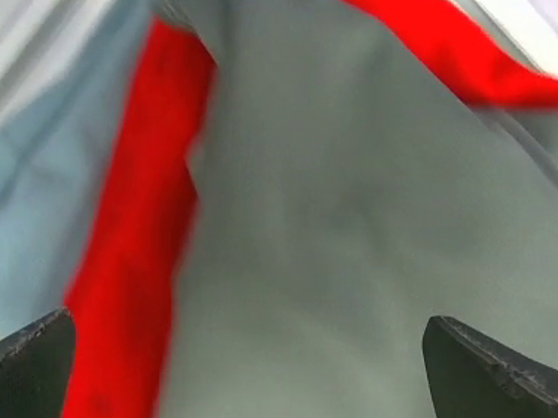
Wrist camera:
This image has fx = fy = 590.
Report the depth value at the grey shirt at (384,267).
About 175 mm from the camera.
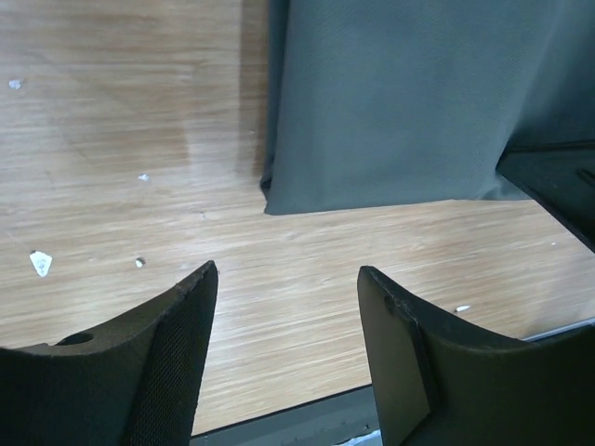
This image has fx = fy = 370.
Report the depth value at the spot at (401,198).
About 198 mm from the camera.
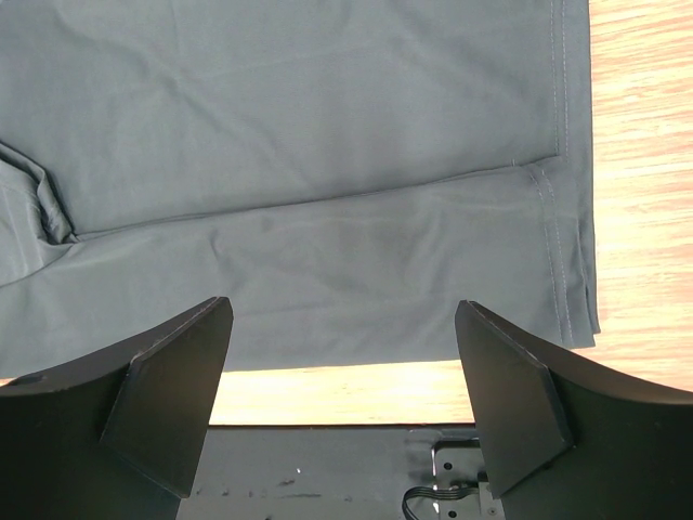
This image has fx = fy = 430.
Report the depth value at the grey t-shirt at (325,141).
About 291 mm from the camera.
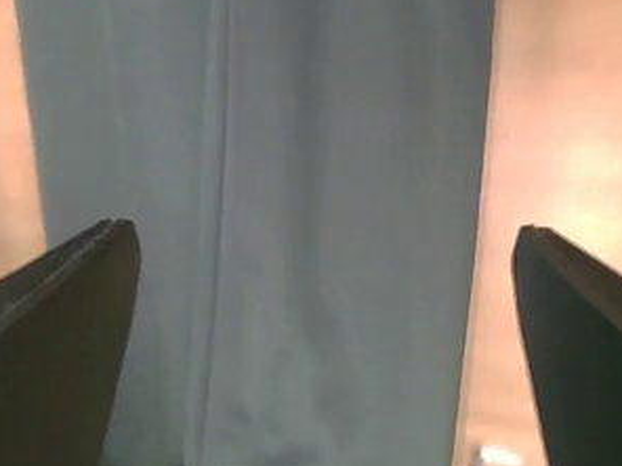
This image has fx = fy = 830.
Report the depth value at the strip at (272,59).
About 302 mm from the camera.
